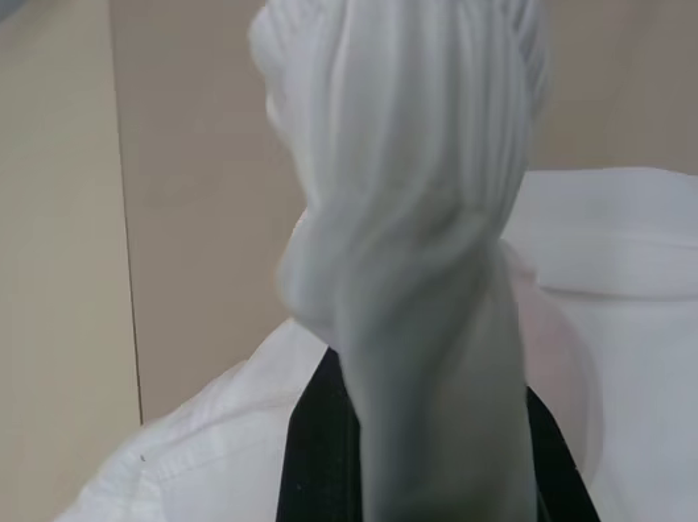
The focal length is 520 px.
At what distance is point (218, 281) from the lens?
296mm

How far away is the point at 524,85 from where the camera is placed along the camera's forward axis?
3.67 inches

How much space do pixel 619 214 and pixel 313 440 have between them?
0.182 m

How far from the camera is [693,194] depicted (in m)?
0.196

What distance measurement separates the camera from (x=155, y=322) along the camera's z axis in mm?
305

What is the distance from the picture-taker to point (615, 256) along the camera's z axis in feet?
0.659

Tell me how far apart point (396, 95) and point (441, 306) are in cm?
3.4

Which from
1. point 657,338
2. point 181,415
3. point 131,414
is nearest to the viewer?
point 657,338

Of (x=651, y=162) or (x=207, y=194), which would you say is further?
(x=207, y=194)

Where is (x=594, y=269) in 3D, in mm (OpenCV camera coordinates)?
(96, 3, 202)

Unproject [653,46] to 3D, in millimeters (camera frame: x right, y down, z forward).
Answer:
(140, -99, 238)

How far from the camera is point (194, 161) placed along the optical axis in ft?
1.148

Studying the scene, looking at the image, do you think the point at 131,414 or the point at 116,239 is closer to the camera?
the point at 131,414

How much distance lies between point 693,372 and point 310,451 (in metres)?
0.169

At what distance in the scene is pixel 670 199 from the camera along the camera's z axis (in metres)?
0.199

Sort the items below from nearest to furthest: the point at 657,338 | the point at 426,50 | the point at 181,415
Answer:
the point at 426,50 < the point at 657,338 < the point at 181,415

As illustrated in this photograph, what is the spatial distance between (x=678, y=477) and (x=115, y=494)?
227mm

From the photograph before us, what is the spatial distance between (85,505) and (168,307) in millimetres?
114

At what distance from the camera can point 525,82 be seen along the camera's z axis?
0.094m

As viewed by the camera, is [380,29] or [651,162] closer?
[380,29]

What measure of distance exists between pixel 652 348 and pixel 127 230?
0.318 m

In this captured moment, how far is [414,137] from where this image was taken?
0.276 ft

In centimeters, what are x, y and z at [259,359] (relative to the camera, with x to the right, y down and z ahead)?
(-3.9, 4.3, 22.0)
